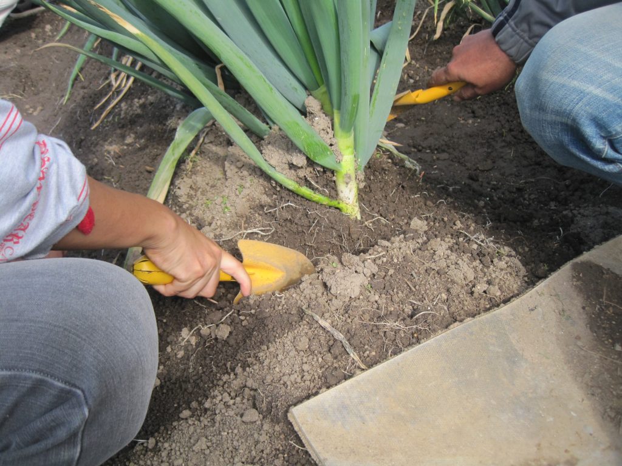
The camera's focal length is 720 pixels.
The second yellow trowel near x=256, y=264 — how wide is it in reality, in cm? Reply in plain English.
Somewhere near 8.5 cm.
